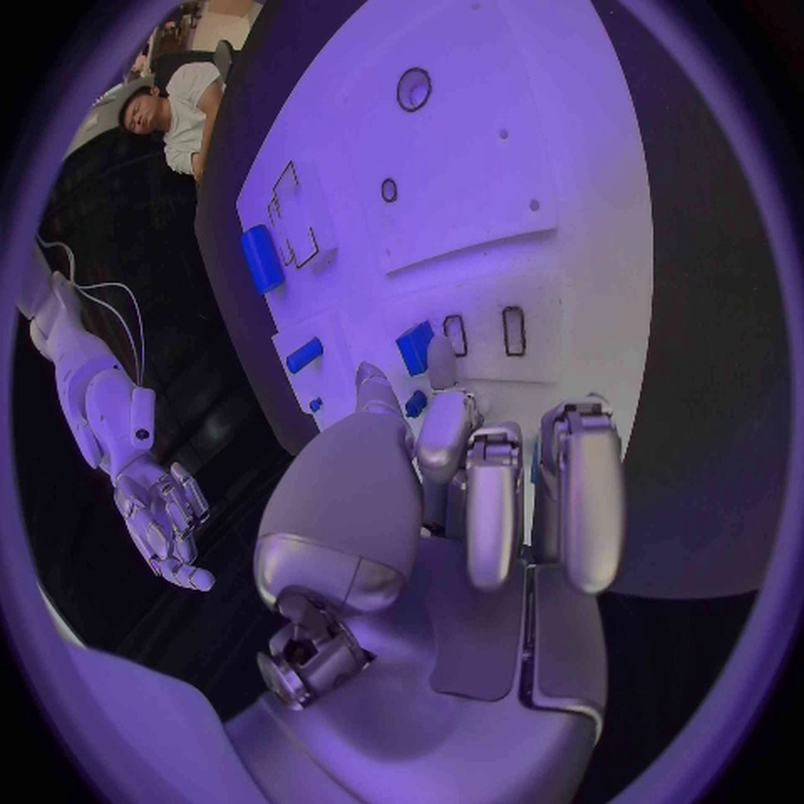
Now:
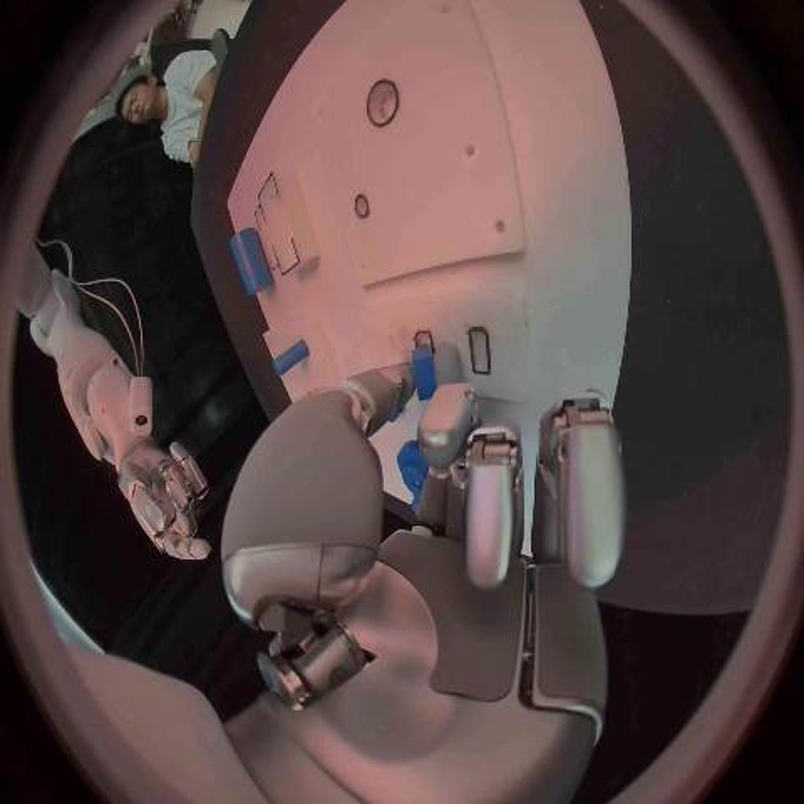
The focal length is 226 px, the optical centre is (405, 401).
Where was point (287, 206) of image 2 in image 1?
[306, 195]
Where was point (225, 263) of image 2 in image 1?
[231, 268]
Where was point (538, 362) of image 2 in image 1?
[570, 342]
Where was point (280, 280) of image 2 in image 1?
[293, 276]
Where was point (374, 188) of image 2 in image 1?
[403, 172]
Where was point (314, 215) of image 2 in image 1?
[333, 204]
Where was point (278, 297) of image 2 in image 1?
[290, 295]
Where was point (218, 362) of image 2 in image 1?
[220, 375]
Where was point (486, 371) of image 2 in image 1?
[520, 352]
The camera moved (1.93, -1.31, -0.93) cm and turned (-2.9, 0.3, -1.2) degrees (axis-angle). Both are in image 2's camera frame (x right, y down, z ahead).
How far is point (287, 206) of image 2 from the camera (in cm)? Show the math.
Same point in image 1: (306, 195)
Lens distortion: too large to triangulate
Depth: about 14.2 cm
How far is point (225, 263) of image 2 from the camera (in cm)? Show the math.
Same point in image 1: (231, 268)
Lens distortion: too large to triangulate
Depth: about 32.0 cm
